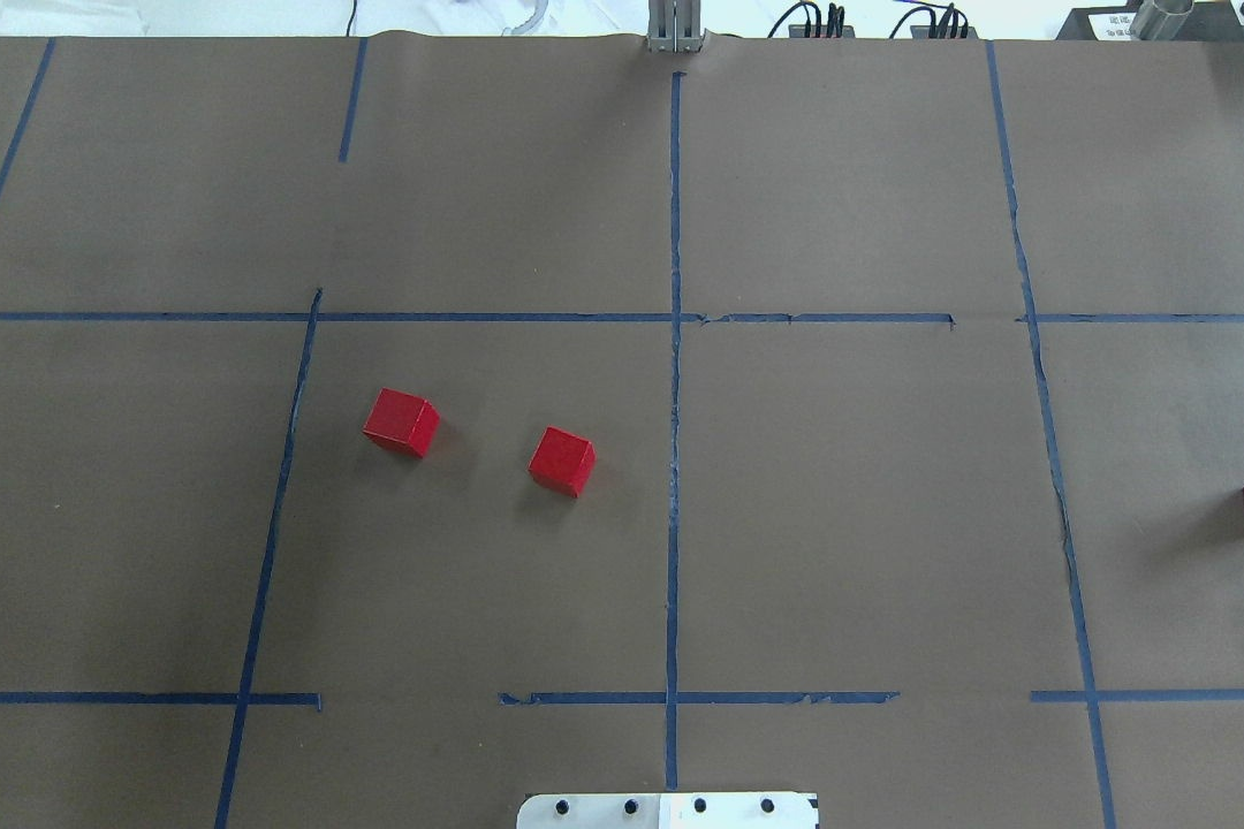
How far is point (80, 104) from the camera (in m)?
0.992
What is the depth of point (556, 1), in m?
1.201
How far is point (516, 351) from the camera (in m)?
0.887
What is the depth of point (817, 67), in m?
1.026
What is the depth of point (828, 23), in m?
1.113
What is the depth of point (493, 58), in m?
1.026
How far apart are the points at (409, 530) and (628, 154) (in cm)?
50.6
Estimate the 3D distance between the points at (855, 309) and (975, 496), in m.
0.241
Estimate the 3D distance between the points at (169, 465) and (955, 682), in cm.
81.3
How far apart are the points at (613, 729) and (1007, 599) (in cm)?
40.1
